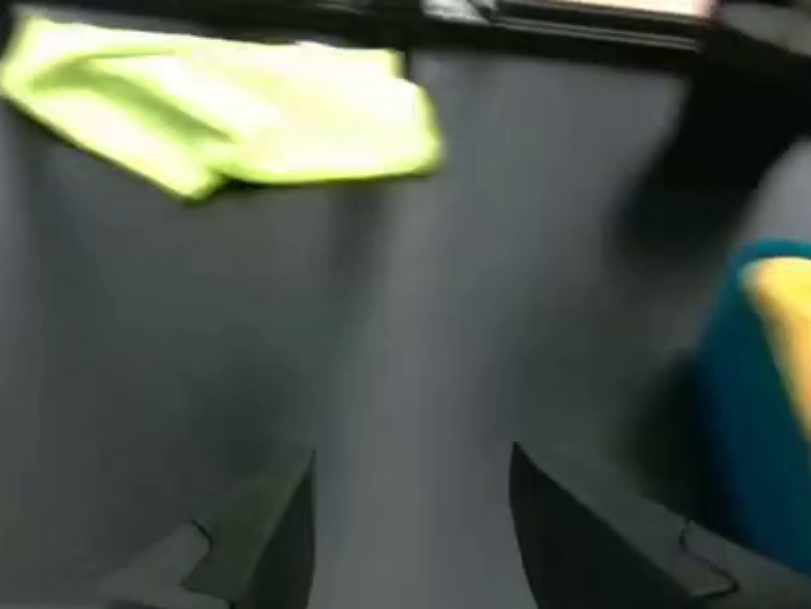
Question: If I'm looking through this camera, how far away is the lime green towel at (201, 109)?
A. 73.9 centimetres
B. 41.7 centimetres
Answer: B. 41.7 centimetres

